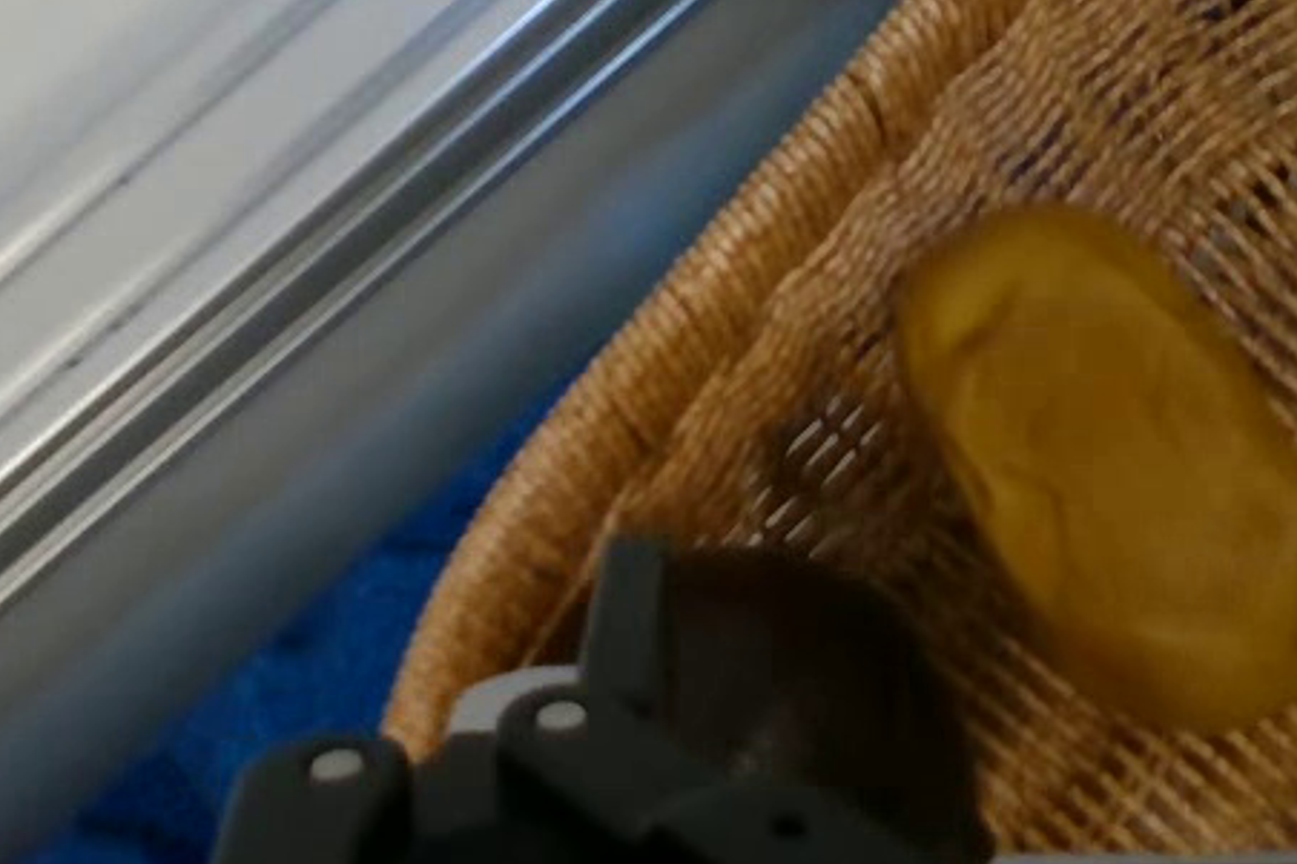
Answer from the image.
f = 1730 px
Operator: Verify: width of the potato at (1114,457) > 10 centimeters?
A) No B) Yes
Robot: A
Operator: What is the distance between the camera and the dark fruit at (813,670)?
A) 26.2 centimeters B) 12.9 centimeters C) 53.3 centimeters D) 6.3 centimeters
Robot: A
Operator: Distance between the potato at (1114,457) and the dark fruit at (813,670) please
A) 5.7 centimeters B) 3.1 centimeters
Robot: A
Operator: What's the real length of the potato at (1114,457), longest dimension?
A) 16.2 centimeters B) 9.0 centimeters
Robot: B
